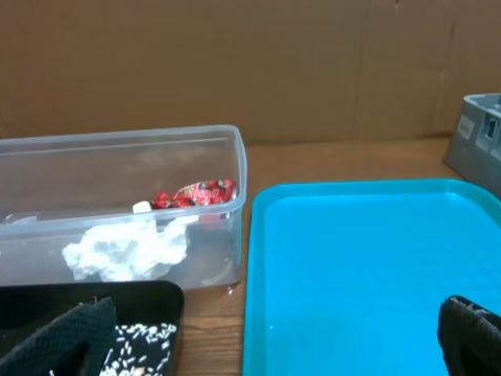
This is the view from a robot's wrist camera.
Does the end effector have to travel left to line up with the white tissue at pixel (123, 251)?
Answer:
yes
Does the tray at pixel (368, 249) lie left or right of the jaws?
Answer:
right
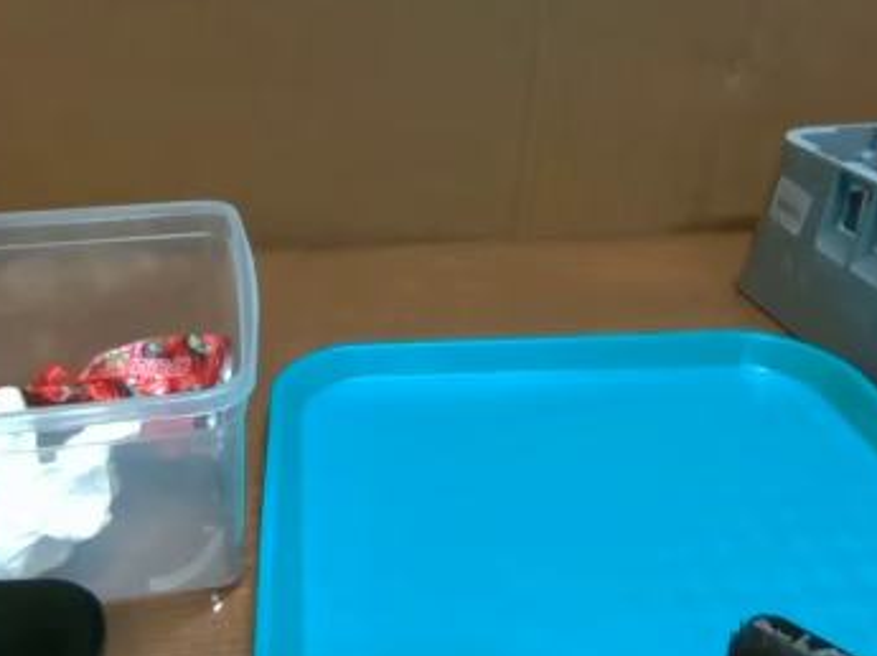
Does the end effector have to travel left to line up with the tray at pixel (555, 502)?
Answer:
no
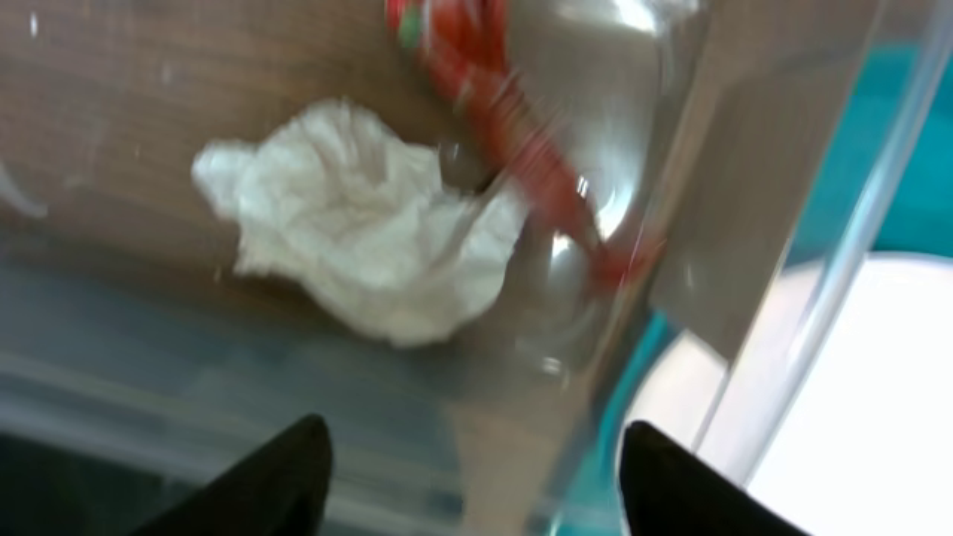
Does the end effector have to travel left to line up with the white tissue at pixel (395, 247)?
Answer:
yes
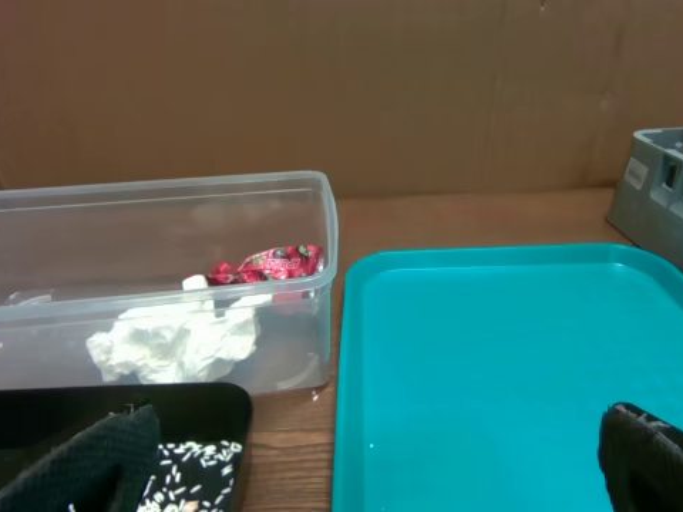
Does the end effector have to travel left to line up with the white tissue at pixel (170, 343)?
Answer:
yes
